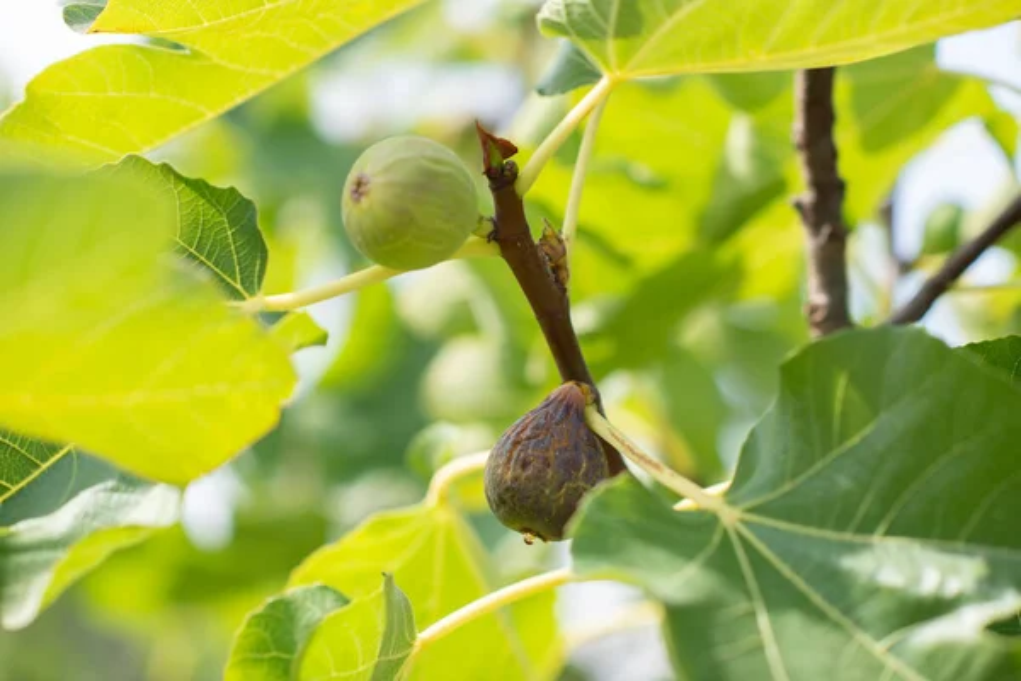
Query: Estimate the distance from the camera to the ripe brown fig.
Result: around 0.511 m
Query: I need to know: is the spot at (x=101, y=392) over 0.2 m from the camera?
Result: yes
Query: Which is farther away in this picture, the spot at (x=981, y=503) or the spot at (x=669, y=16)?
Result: the spot at (x=669, y=16)
